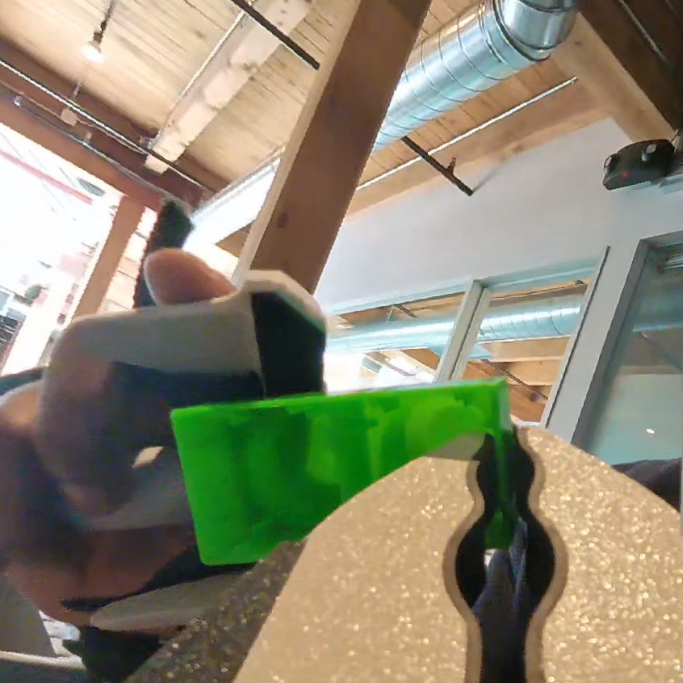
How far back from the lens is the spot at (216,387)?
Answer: 7.4 inches, roughly.
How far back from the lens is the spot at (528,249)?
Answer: 131.7 inches, roughly.
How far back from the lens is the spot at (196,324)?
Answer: 6.5 inches, roughly.
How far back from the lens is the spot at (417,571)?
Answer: 3.3 inches, roughly.
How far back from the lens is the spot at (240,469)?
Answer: 5.8 inches, roughly.
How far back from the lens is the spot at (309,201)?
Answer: 78.7 inches, roughly.
